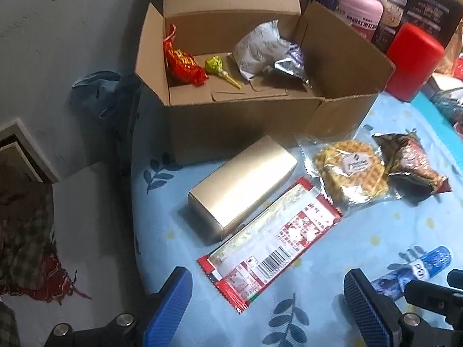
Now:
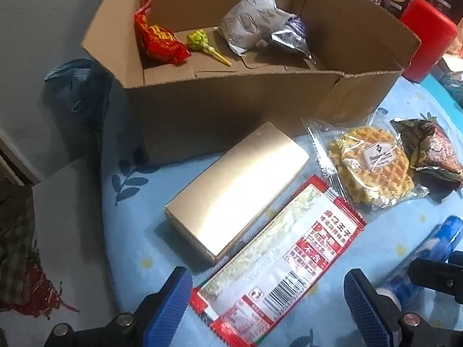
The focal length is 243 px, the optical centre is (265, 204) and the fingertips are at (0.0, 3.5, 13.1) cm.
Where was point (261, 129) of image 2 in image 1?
[262, 141]
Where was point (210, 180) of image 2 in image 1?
[222, 176]
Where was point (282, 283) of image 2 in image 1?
[272, 255]
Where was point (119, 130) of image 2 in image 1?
[151, 136]
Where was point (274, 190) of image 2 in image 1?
[270, 186]
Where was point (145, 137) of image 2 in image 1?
[173, 143]
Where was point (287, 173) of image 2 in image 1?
[280, 174]
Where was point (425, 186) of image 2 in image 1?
[400, 190]
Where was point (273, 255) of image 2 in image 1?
[266, 233]
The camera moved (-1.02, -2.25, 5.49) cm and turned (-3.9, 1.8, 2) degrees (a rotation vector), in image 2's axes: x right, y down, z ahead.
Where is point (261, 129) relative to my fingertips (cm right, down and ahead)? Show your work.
Same point in image 1: (262, 141)
Lens distortion: small
Without the rotation = (262, 141) rotated by (3.9, -1.8, -2) degrees = (252, 123)
Shift in x = 252 − 261 = -9 px, too small to triangulate
Depth by eye ≈ 16.7 cm
Right of the camera = (x − centre x) × depth / focal length = (261 − 265) × 16.7 / 243 = -0.3 cm
Down from the camera = (y − centre y) × depth / focal length = (129 − 204) × 16.7 / 243 = -5.2 cm
Offset = (right, down, depth) − fingertips = (-0.3, -5.2, 16.7) − (0.0, 3.5, 13.1) = (-0.3, -8.7, 3.6) cm
Between the fingers? no
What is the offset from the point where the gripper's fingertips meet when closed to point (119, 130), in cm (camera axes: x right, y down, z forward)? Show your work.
Same point in image 1: (151, 136)
Lens distortion: too large to triangulate
Depth by eye ≈ 19.2 cm
Right of the camera ≈ -13.8 cm
Down from the camera ≈ -7.0 cm
Offset = (right, down, depth) − fingertips = (-13.8, -7.0, 19.2) − (0.0, 3.5, 13.1) = (-13.8, -10.5, 6.1) cm
Between the fingers? no
